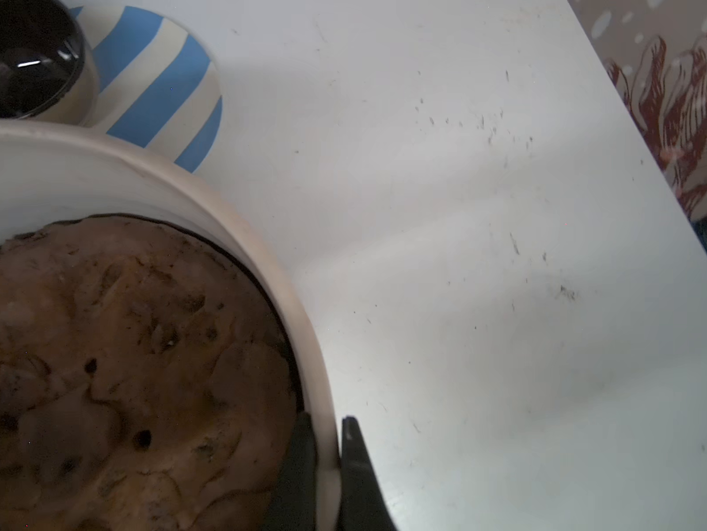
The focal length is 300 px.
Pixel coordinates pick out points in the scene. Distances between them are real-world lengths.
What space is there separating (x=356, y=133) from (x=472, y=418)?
272 mm

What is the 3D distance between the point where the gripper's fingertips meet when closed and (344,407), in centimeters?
16.6

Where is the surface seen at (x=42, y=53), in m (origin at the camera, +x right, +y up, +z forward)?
(-0.250, 0.160, 0.214)

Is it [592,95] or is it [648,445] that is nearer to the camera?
[648,445]

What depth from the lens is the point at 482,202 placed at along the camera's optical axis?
1.045ft

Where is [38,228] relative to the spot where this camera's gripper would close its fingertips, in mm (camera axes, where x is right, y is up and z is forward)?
(-129, 64, 22)

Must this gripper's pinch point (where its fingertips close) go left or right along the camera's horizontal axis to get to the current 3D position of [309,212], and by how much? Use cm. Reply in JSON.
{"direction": "left", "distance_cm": 3.5}

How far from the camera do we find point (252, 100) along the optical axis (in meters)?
0.287

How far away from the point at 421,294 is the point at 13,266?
26.8 centimetres

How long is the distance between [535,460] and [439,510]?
0.316 ft

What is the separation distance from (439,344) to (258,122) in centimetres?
26.1

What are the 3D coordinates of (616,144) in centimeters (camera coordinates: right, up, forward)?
(30.5, 13.3, 37.3)

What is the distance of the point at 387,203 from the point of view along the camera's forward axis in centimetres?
29.6

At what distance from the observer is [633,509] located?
0.943ft

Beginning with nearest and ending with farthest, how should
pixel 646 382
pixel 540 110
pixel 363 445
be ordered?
pixel 363 445, pixel 646 382, pixel 540 110

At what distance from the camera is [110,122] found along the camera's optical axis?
0.815ft

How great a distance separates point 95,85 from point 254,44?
0.154 meters

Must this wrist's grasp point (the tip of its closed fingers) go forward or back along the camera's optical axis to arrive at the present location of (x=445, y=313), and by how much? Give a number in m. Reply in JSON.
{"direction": "forward", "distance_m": 0.190}

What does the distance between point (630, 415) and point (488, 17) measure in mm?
431

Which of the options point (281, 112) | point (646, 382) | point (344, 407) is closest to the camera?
point (344, 407)

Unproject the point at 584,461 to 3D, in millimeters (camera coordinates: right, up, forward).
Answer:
(203, -162, 286)

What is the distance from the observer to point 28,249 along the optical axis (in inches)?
4.57

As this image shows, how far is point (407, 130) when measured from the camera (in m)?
0.317

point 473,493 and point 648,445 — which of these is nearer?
point 473,493

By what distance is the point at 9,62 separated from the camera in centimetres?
21.0

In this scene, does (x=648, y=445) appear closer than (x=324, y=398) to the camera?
No

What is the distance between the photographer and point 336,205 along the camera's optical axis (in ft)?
0.930
